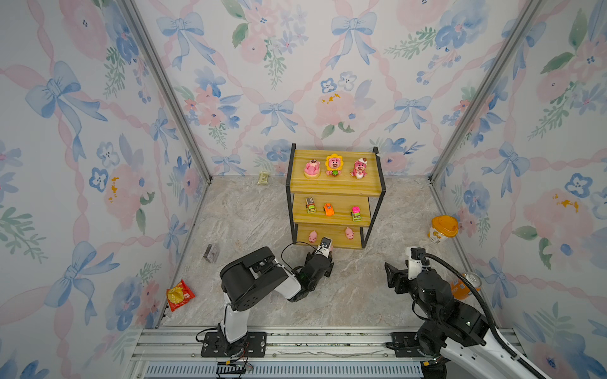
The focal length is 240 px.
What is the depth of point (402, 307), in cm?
83.8
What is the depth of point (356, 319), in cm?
80.9
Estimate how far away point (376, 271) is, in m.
0.916
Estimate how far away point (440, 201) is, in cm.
118.8
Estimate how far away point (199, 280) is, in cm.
89.3
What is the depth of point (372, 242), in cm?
99.1
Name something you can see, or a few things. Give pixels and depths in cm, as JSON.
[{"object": "pink bear on round base", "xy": [313, 170], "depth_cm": 72.8}, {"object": "pink bear figure lying", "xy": [359, 168], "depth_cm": 71.6}, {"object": "green truck with box", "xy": [309, 202], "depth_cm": 85.5}, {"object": "green truck pink load", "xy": [356, 213], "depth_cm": 83.7}, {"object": "sunflower pink bear toy", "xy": [334, 163], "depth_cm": 72.1}, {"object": "red snack bag", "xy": [180, 294], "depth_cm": 82.2}]
